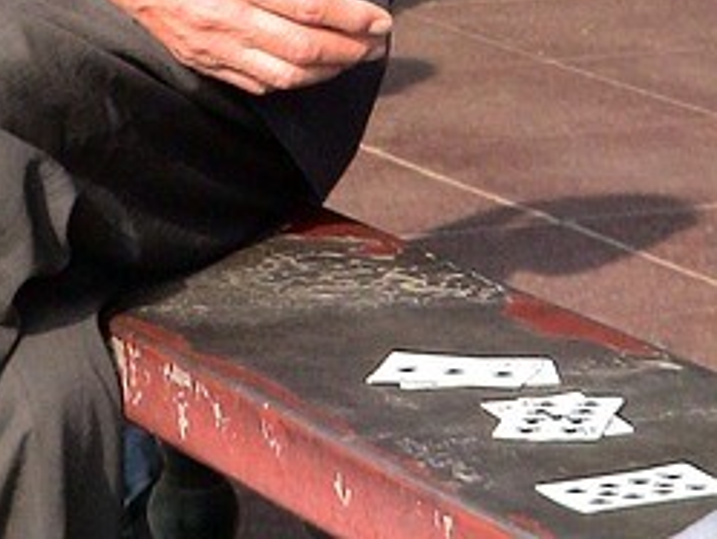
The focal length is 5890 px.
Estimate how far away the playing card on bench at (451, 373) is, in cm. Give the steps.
Edges: (369, 374), (559, 374)
Actual size: about 13.6 cm
Size in the image = 559 - 369 = 190 px
Depth = focal length * actual size / size in the image = 5890 * 13.6 / 190 = 421.6 cm
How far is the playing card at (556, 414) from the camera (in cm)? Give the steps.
Edges: (491, 432), (632, 426)
Actual size: about 9.6 cm
Size in the image = sqrt((632 - 491)^2 + (432 - 426)^2) = 141 px
Depth = focal length * actual size / size in the image = 5890 * 9.6 / 141 = 401.0 cm
